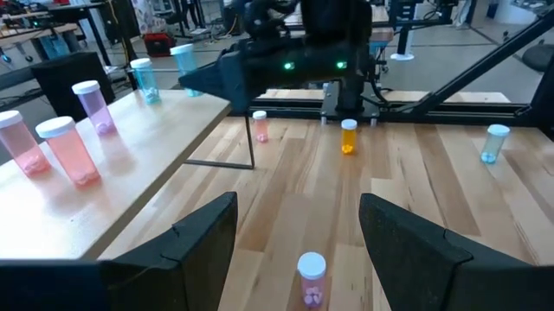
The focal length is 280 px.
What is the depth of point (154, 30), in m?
4.502
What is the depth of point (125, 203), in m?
0.235
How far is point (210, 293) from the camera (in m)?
0.074
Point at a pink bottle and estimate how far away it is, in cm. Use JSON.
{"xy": [56, 130], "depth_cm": 23.0}
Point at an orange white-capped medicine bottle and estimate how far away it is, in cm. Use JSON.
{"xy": [349, 124], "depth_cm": 50.0}
